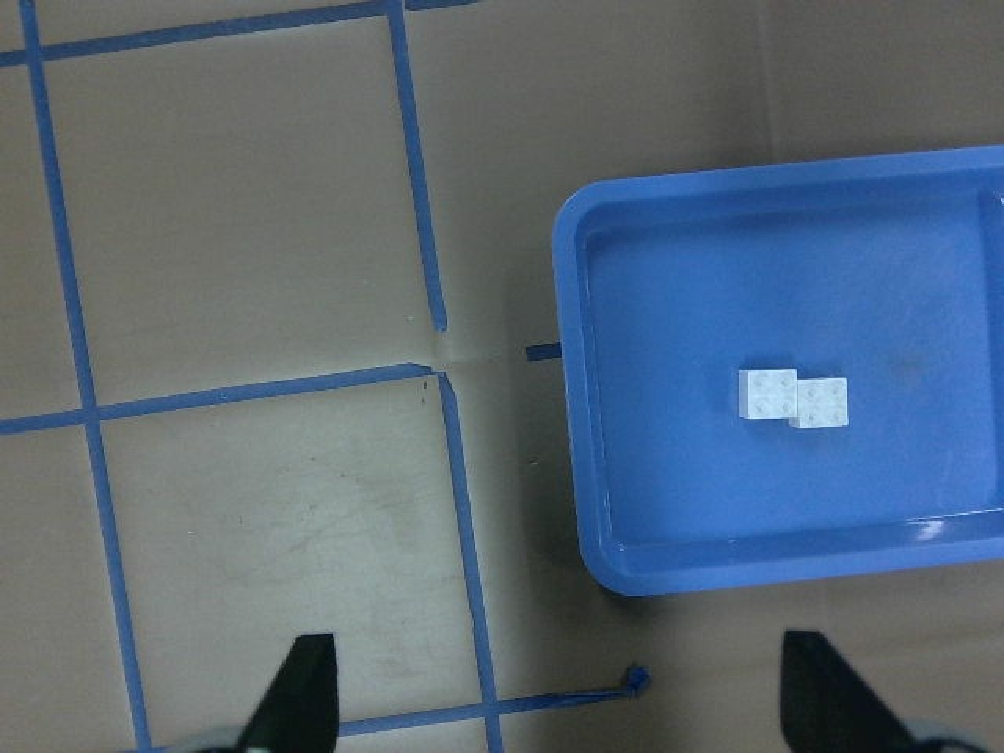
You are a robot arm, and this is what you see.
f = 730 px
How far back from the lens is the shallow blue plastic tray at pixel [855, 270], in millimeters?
490mm
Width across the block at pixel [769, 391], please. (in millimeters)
37mm
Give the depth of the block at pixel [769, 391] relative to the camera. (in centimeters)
47.4cm
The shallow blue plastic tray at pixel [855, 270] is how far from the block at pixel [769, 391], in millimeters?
105mm
